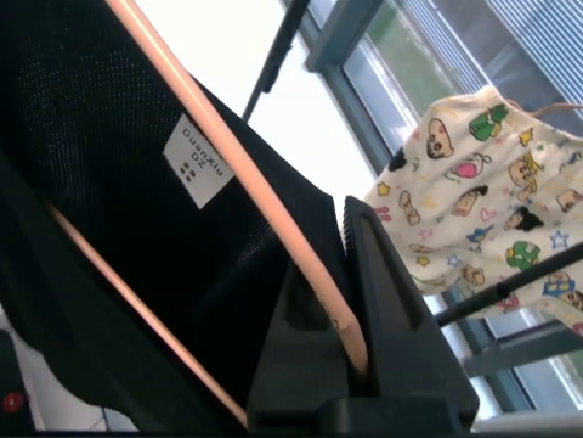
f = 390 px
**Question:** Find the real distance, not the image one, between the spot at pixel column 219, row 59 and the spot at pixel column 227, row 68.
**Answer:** roughly 0.2 ft

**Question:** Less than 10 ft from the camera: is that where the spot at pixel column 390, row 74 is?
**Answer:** yes

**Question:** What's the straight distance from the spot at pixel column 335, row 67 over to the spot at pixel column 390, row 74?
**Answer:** roughly 1.1 ft

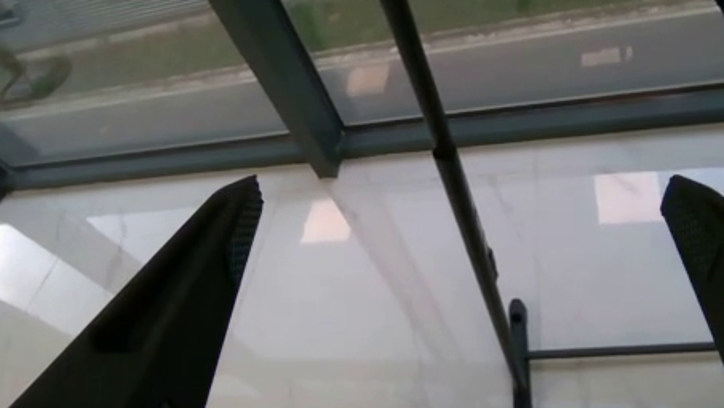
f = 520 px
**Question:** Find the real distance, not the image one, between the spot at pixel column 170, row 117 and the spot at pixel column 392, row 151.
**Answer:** roughly 2.5 ft

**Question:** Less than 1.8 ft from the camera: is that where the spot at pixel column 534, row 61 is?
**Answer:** no

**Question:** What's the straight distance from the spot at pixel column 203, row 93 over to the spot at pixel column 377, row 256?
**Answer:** roughly 2.5 ft

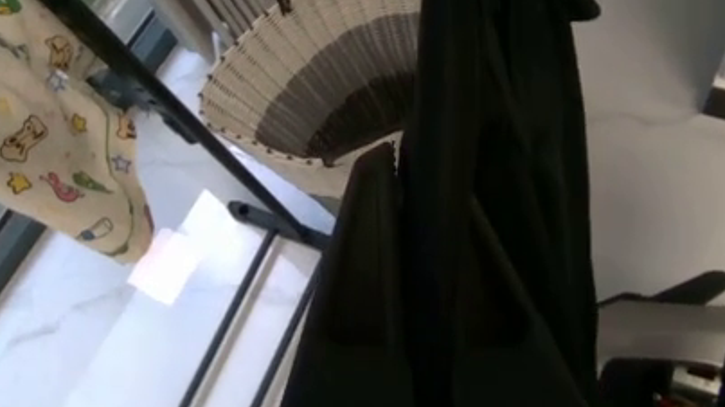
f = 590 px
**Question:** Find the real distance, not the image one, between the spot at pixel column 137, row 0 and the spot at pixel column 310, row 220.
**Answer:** roughly 2.7 ft

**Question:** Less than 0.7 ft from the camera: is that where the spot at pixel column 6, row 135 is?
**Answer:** no

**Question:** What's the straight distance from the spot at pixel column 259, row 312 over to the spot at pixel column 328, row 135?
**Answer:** roughly 1.3 ft

